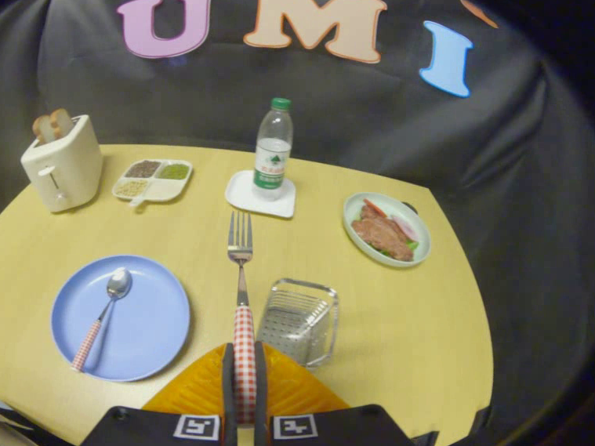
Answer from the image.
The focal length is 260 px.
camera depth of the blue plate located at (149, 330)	27.1 centimetres
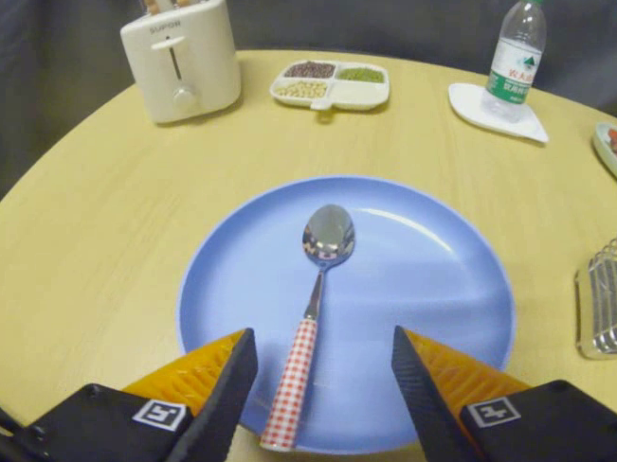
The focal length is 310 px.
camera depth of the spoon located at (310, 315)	17.3 centimetres
